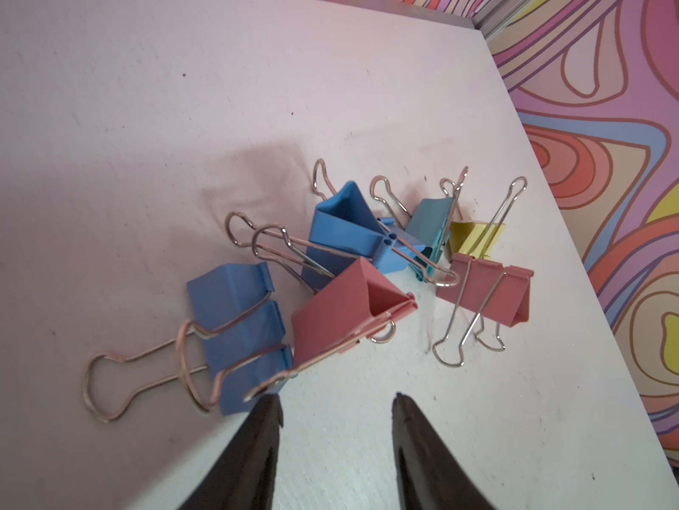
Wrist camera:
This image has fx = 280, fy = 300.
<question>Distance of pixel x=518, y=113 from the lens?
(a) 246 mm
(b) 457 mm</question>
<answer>b</answer>
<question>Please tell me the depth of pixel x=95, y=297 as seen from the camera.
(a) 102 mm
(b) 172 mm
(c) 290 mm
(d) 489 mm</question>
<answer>a</answer>
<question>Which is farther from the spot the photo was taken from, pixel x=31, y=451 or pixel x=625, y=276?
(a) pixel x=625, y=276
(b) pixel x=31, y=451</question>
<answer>a</answer>
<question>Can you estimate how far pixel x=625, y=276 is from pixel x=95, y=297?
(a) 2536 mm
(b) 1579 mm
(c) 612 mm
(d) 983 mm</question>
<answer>c</answer>
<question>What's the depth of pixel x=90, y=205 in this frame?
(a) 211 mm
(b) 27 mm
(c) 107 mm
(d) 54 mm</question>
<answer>c</answer>
